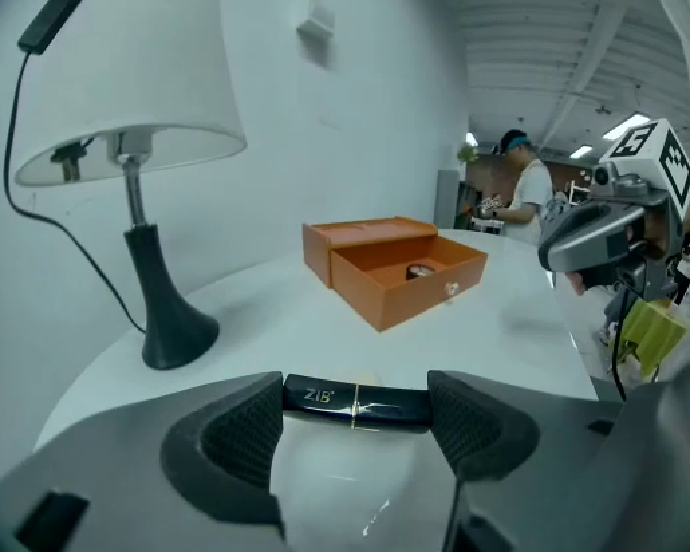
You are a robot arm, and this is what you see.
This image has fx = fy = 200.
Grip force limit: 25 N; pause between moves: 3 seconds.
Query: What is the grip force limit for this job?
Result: The grip force limit is 25 N.
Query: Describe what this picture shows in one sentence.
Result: A gripper holds a shiny dark object with a gold band over a white table with a lamp and an open orange-brown drawer box, while a person in a cap stands in the background.
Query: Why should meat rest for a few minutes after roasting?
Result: Resting helps the meat hold on to its juices when it is cut.
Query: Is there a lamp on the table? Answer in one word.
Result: Yes
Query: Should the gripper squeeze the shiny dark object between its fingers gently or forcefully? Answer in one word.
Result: Gently
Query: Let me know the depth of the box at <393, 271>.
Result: 36.0 centimetres.
